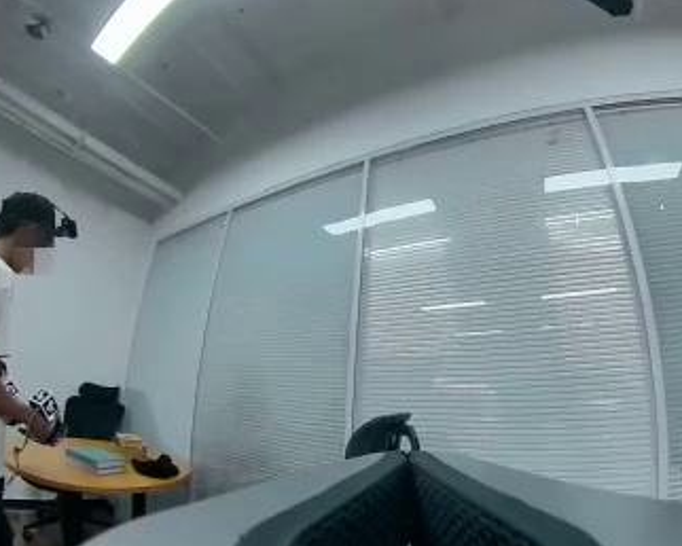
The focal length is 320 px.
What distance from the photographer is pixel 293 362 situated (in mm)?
1450

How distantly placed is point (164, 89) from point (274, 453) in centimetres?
307.7

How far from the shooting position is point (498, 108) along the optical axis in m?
1.303

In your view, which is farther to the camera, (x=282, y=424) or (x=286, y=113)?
(x=286, y=113)

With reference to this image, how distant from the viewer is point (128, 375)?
2.398 meters

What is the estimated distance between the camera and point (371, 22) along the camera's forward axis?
1966 mm

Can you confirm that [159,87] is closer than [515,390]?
No

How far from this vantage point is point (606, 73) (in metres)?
1.049

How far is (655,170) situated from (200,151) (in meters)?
3.357

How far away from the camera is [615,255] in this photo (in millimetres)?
841

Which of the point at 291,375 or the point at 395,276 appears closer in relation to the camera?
the point at 395,276

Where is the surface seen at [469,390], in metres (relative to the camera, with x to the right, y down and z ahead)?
(0.429, 0.405, 0.986)

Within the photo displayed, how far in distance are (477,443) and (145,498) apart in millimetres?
1704

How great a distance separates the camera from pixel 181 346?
203.1 centimetres

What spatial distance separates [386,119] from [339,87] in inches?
24.17

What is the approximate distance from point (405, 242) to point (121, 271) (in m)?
2.510

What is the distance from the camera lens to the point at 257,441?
142.3 cm

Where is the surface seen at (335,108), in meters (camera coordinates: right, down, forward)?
(-0.062, -1.055, 1.976)

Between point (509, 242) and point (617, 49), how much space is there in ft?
4.116

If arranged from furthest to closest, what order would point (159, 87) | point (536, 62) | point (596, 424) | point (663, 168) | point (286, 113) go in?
point (159, 87)
point (286, 113)
point (536, 62)
point (663, 168)
point (596, 424)

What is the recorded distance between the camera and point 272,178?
206.1 cm

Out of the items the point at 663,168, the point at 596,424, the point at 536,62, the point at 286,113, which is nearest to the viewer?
the point at 596,424

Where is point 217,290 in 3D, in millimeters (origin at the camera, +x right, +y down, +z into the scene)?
(-766, 105, 1977)
